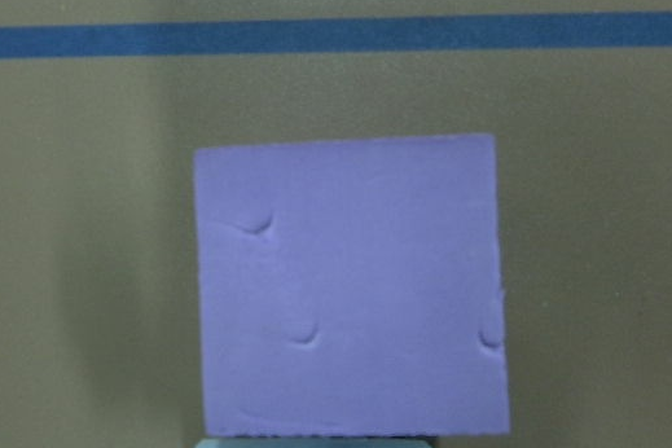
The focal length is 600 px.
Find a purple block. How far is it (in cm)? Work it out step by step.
Position in the image: (351, 285)
Edge pixels: (200, 297), (500, 283)
Size in the image = sqrt((500 - 200)^2 + (297 - 283)^2) = 300 px
Actual size: about 6.1 cm
Distance = focal length * actual size / size in the image = 600 * 6.1 / 300 = 12.2 cm
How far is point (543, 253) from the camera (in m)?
0.18
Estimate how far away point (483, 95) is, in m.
0.18
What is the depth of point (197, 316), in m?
0.19
